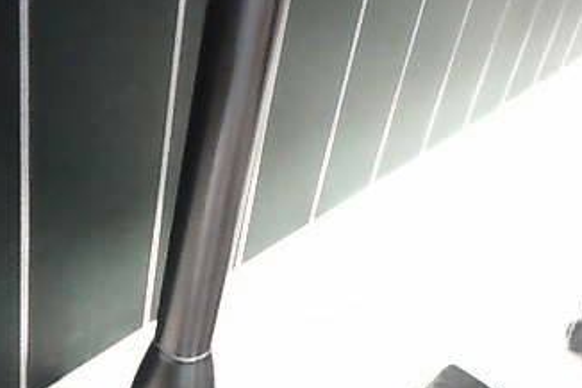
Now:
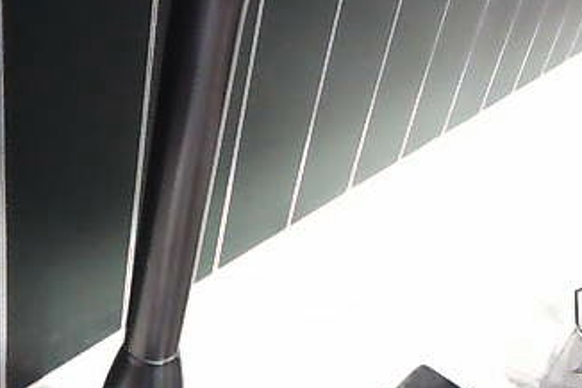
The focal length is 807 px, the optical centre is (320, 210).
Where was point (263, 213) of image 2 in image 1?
[288, 207]
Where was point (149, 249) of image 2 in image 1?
[183, 237]
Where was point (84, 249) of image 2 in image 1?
[108, 242]
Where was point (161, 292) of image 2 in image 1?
[195, 284]
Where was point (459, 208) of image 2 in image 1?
[482, 204]
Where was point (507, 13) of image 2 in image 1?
[531, 3]
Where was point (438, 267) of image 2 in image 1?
[462, 264]
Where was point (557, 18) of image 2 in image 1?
[579, 10]
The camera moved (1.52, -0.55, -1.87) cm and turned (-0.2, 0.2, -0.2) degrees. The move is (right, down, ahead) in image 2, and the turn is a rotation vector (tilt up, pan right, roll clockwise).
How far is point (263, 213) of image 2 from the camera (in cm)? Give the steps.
Same point in image 1: (288, 207)
Lens distortion: small
Corrected for the turn = (288, 207) rotated by (0.2, -0.2, 0.2) degrees = (285, 204)
Disparity in x = 285 - 263 = 22 px
Pixels from centre = 285 - 320 = -35 px
Depth = (focal length * move right - pixels from centre * move ahead) / disparity = (807 * 1.52 - (-35) * (-1.87)) / 22 = (1226.64 - 65.45) / 22 = 1161.19 / 22 = 52.8 cm
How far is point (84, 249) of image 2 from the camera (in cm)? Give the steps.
Same point in image 1: (108, 242)
Lens distortion: small
Corrected for the turn = (108, 242) rotated by (0.2, -0.2, 0.2) degrees = (105, 238)
Disparity in x = 105 - 84 = 21 px
Pixels from centre = 105 - 320 = -215 px
Depth = (focal length * move right - pixels from centre * move ahead) / disparity = (807 * 1.52 - (-215) * (-1.87)) / 21 = (1226.64 - 402.05) / 21 = 824.59 / 21 = 39.3 cm
